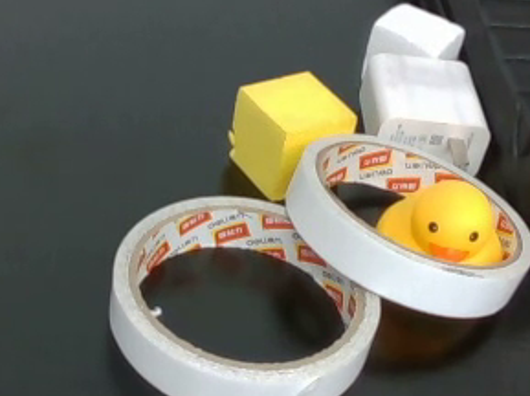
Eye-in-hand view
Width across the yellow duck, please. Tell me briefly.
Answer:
About 40 millimetres across.
